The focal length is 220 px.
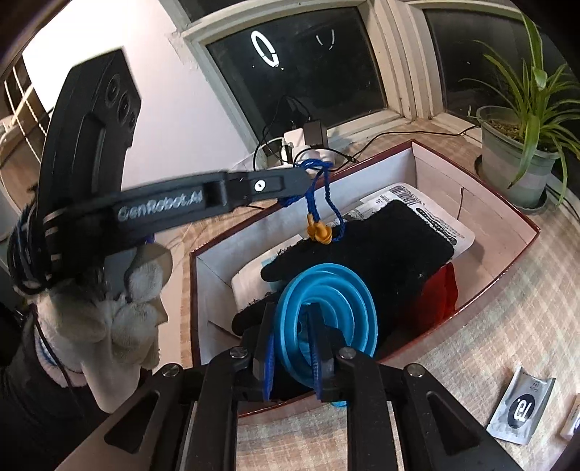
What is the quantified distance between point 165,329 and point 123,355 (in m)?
0.262

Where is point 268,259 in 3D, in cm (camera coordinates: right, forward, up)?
(-2.4, 23.3, -0.9)

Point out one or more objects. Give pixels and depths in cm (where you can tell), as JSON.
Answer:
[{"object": "printed plastic bag", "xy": [431, 214], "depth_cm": 20.1}, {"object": "red-edged cardboard box", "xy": [507, 254]}, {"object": "small orange clip", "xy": [318, 232]}, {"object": "grey sachet", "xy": [521, 406]}, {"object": "cord", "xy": [311, 199]}, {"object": "blue collapsible funnel", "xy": [326, 301], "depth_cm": 11.8}]

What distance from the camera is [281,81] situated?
37.0 centimetres

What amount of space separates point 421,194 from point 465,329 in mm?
160

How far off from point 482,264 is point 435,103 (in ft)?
1.440

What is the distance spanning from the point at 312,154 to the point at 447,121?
362mm

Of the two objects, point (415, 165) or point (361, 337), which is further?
point (415, 165)

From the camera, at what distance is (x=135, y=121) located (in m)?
0.112

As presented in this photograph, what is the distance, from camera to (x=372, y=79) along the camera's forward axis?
406 mm

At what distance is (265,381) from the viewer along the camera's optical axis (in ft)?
0.218

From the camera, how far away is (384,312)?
0.475ft

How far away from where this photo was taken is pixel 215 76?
0.297 m

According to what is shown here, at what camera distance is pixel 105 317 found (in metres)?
0.088

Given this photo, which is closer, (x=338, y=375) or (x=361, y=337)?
(x=338, y=375)

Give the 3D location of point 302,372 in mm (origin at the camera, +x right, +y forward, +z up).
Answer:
(5, 93, -56)

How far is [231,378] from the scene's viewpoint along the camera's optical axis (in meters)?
0.061

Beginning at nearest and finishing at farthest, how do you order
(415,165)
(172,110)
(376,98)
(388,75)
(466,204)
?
(466,204) → (415,165) → (172,110) → (388,75) → (376,98)
